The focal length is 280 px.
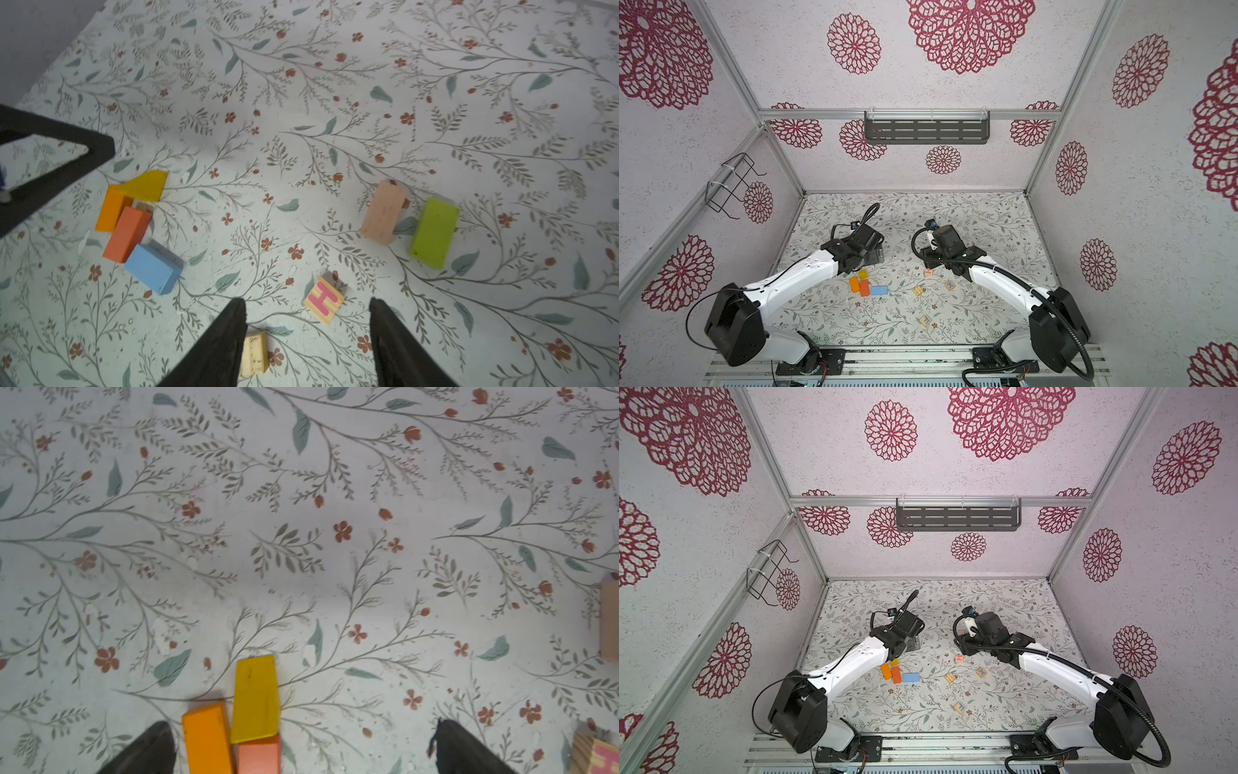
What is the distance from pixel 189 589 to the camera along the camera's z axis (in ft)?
0.730

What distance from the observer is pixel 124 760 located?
0.256ft

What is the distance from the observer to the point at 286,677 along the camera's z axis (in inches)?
8.51

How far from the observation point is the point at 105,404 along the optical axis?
0.793 feet

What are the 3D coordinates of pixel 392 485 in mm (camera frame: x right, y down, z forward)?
(71, -77, 240)

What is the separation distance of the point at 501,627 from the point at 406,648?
3.14 inches

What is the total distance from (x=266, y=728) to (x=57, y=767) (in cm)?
16.4

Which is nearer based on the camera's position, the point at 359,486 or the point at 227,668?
the point at 227,668

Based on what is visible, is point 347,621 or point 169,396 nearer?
point 347,621

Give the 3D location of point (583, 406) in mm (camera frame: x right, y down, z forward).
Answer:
(253, -149, 255)

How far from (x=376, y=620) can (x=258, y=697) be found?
10.5 centimetres

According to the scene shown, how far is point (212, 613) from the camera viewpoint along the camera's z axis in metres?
0.221

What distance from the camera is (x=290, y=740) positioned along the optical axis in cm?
21.1

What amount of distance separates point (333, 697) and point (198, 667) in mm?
106

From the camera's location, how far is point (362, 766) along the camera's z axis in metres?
0.210

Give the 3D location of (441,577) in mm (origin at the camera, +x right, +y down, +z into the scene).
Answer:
(109, -2, 230)

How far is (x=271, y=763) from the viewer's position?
19.4 cm

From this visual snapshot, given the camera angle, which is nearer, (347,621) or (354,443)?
(347,621)

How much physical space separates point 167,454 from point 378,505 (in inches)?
7.27

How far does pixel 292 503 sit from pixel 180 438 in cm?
11.1

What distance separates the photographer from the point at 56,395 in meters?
0.242
